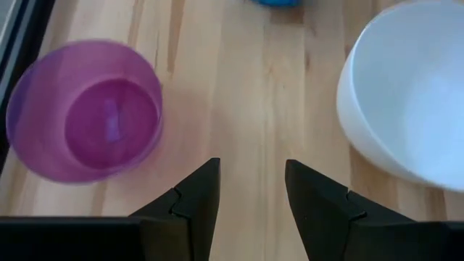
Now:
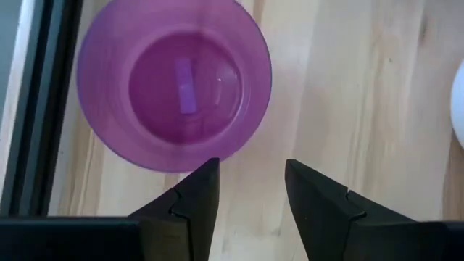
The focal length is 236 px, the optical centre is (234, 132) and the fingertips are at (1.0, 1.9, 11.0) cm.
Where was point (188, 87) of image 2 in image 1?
[114, 120]
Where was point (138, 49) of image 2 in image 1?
[74, 94]
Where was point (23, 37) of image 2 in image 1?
out of view
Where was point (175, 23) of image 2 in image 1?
[105, 73]
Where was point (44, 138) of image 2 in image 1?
out of view
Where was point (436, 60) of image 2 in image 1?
[321, 83]
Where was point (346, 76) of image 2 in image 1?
[247, 101]
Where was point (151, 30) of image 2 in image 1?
[86, 80]
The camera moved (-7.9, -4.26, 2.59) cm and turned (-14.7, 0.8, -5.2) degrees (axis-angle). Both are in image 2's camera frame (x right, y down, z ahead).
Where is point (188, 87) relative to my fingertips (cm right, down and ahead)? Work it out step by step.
In image 1: (114, 120)
Lens distortion: small
With the camera's turn undone = (114, 120) rotated by (14.7, -0.8, 5.2) degrees = (108, 45)
Disparity in x = 108 − 188 = -80 px
Pixels from centre = 108 − 234 = -126 px
Depth = (focal length × move right − pixels from centre × move ahead) / disparity = (236 × (-7.9) − (-126) × 2.59) / (-80) = (-1864.4 − (-326.34)) / (-80) = -1538.06 / (-80) = 19.2 cm
Right of the camera = (x − centre x) × depth / focal length = (188 − 234) × 19.2 / 236 = -3.7 cm
Down from the camera = (y − centre y) × depth / focal length = (87 − 132) × 19.2 / 236 = -3.7 cm
Offset = (right, down, depth) − fingertips = (-3.7, -3.7, 19.2) − (1.0, 1.9, 11.0) = (-4.7, -5.6, 8.2) cm
If I closed now, would that point be between the fingertips? no
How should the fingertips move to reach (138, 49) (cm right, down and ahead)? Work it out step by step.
In image 1: (74, 94)
Lens distortion: small
With the camera's turn undone = (74, 94) rotated by (14.7, -0.8, 5.2) degrees = (62, 10)
Disparity in x = 62 − 138 = -76 px
Pixels from centre = 62 − 234 = -172 px
Depth = (focal length × move right − pixels from centre × move ahead) / disparity = (236 × (-7.9) − (-172) × 2.59) / (-76) = (-1864.4 − (-445.48)) / (-76) = -1418.92 / (-76) = 18.7 cm
Right of the camera ≈ -7.7 cm
Down from the camera ≈ -6.7 cm
Offset = (right, down, depth) − fingertips = (-7.7, -6.7, 18.7) − (1.0, 1.9, 11.0) = (-8.7, -8.6, 7.7) cm
If I closed now, would that point be between the fingertips? no
